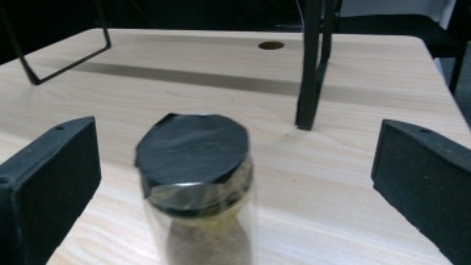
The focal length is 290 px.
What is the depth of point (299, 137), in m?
0.299
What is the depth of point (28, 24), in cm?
135.4
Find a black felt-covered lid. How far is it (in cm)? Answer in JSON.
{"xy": [192, 158], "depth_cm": 12.7}
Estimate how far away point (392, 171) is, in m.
0.084
